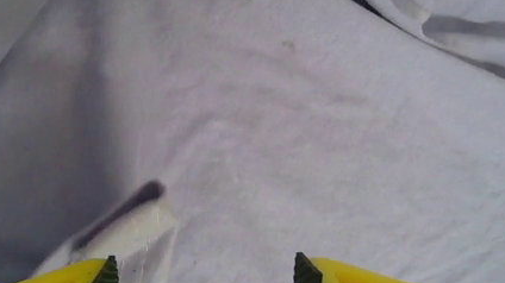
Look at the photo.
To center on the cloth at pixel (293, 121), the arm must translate right.
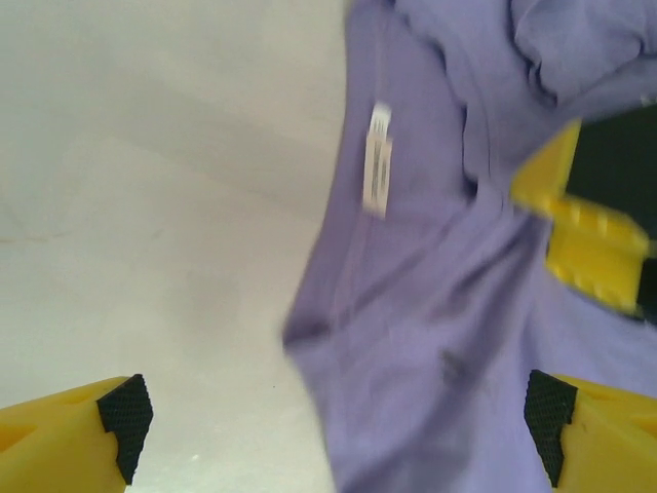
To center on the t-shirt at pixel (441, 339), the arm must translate right.
